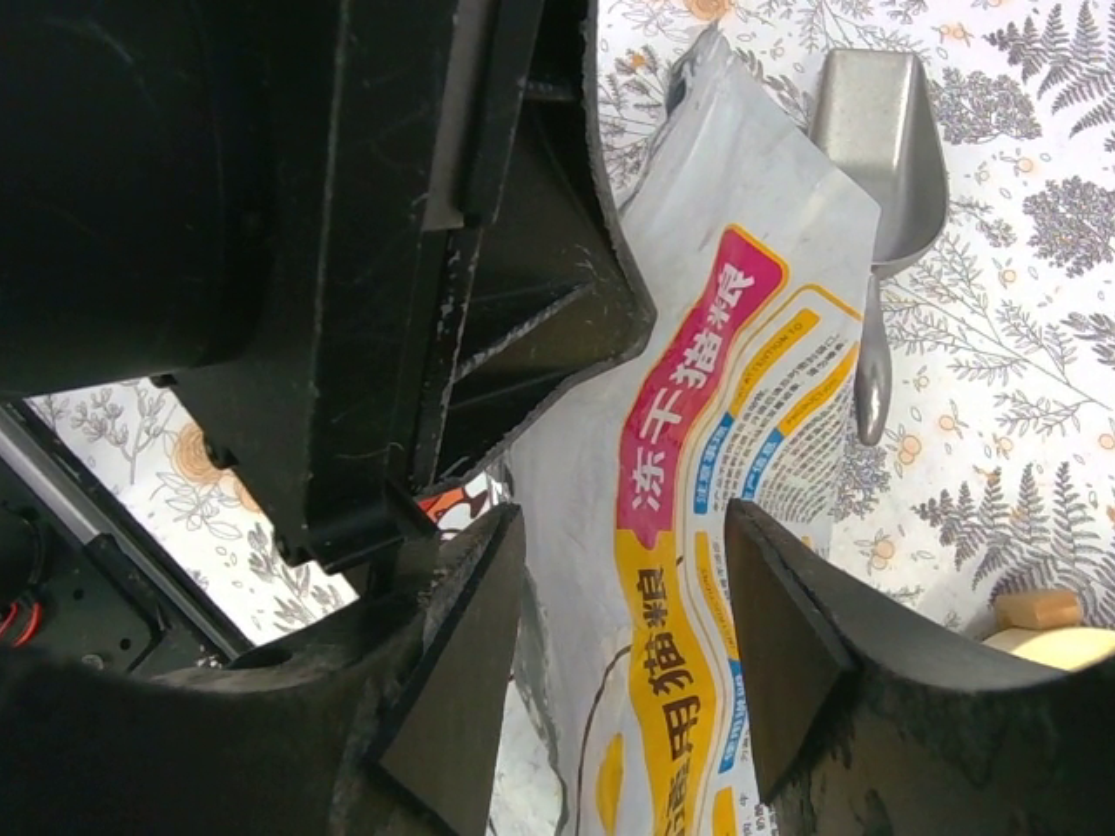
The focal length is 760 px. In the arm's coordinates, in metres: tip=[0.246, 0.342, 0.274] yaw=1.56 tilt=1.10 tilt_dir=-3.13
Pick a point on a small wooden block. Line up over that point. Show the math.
Small wooden block: pixel (1042, 608)
Spot straight below the gripper: (651, 568)
Error right in the picture ≈ 0.186 m
Error up in the picture ≈ -0.022 m
Picture right, in the arm's axes = (cos(yaw), sin(yaw)) = (cos(1.56), sin(1.56)) = (0.011, 1.000)
Picture up, in the arm's axes = (-sin(yaw), cos(yaw)) = (-1.000, 0.011)
Move = error right · picture right + error up · picture up = 0.186 · (0.011, 1.000) + (-0.022) · (-1.000, 0.011) = (0.024, 0.186) m
New position = tip + move = (0.246, 0.342) + (0.024, 0.186) = (0.270, 0.528) m
Length of the move = √(0.024² + 0.186²) = 0.188 m
Already lined up (within 0.02 m)? 0.188 ≥ 0.02, so no
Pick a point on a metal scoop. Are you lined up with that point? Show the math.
Metal scoop: pixel (873, 131)
Spot straight below the gripper: (651, 568)
Error right in the picture ≈ 0.137 m
Error up in the picture ≈ 0.258 m
Picture right, in the arm's axes = (cos(yaw), sin(yaw)) = (cos(1.56), sin(1.56)) = (0.011, 1.000)
Picture up, in the arm's axes = (-sin(yaw), cos(yaw)) = (-1.000, 0.011)
Move = error right · picture right + error up · picture up = 0.137 · (0.011, 1.000) + 0.258 · (-1.000, 0.011) = (-0.256, 0.140) m
New position = tip + move = (0.246, 0.342) + (-0.256, 0.140) = (-0.010, 0.482) m
Length of the move = √((-0.256)² + 0.140²) = 0.292 m
Lined up (within 0.02 m)? 0.292 ≥ 0.02, so no
